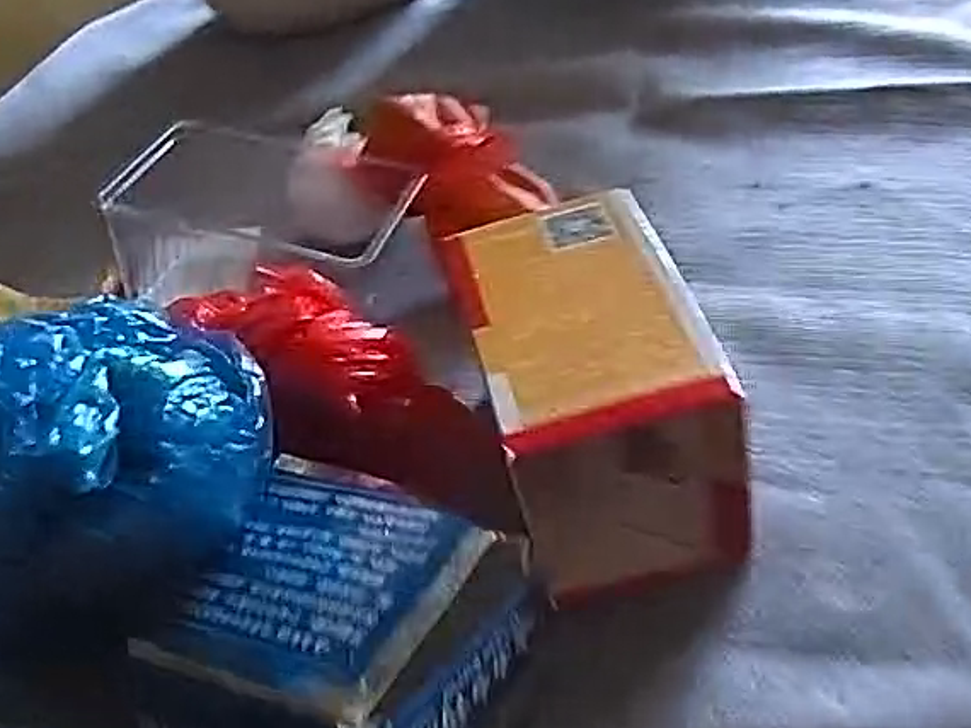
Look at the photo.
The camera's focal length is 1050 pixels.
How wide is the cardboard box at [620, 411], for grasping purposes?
4.5 cm
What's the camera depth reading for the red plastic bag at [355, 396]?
22.9 cm
